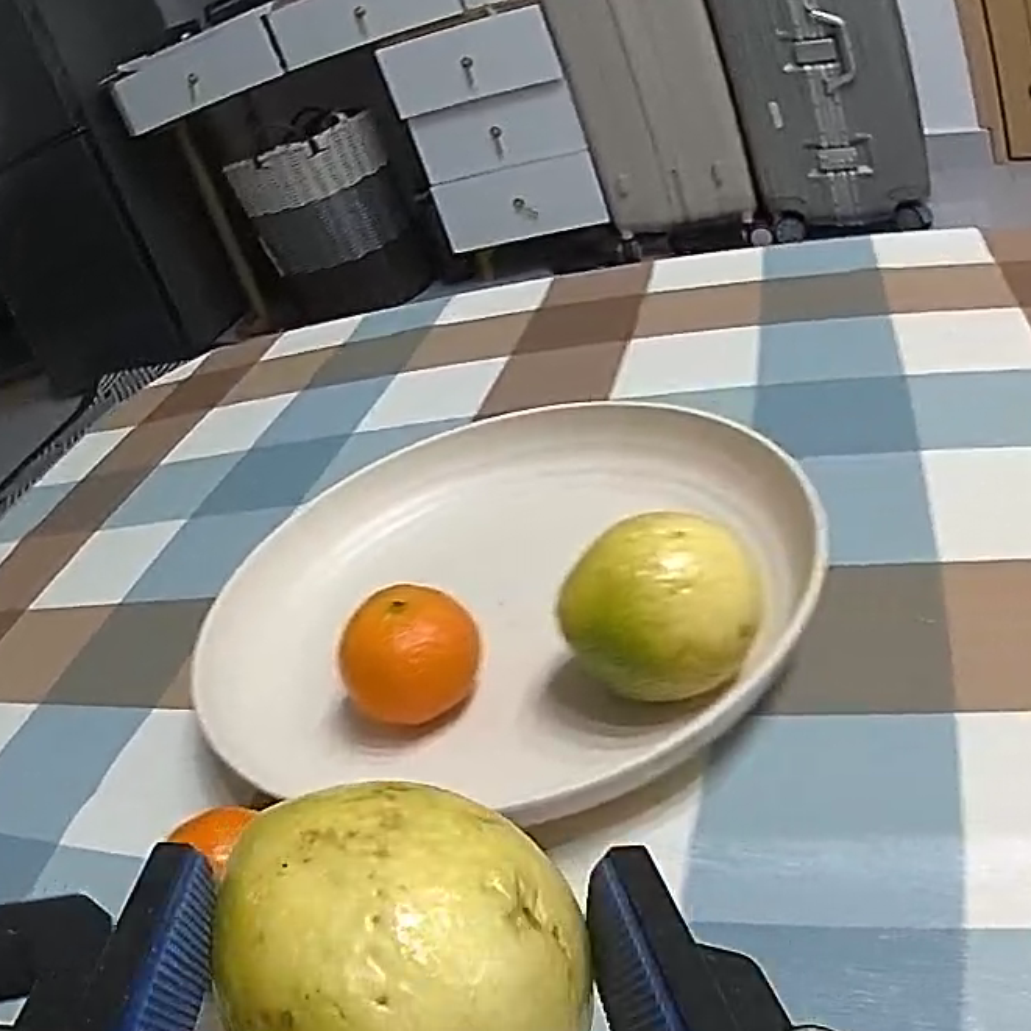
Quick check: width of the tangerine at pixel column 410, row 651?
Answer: 39 millimetres.
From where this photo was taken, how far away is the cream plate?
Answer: 350 millimetres.
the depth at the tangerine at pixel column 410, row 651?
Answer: 260 millimetres.
